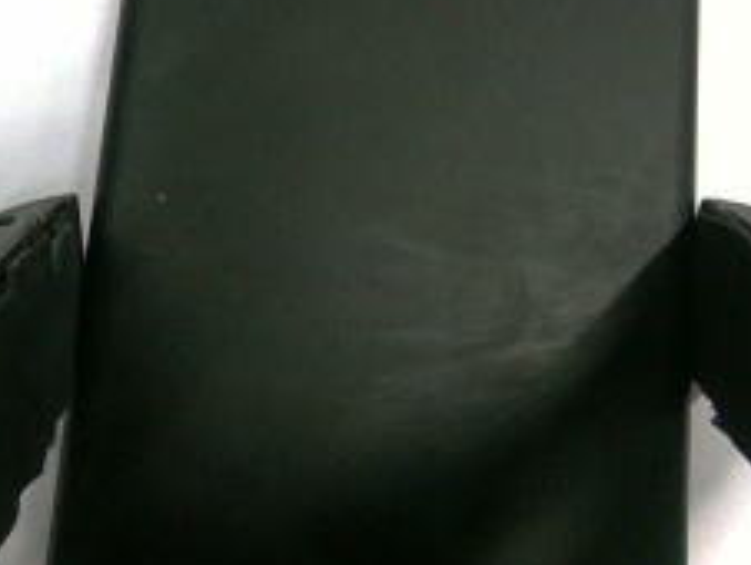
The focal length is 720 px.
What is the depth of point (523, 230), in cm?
8.8
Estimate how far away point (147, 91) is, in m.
0.092
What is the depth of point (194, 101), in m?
0.091
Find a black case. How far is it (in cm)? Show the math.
Position in the image: (377, 433)
Opposite edges: (98, 207), (690, 218)
Size in pixels = sqrt((690 - 98)**2 + (218 - 207)**2) = 592 px
Real size ~ 7.3 cm
Depth = focal length * real size / size in pixels = 720 * 7.3 / 592 = 8.9 cm
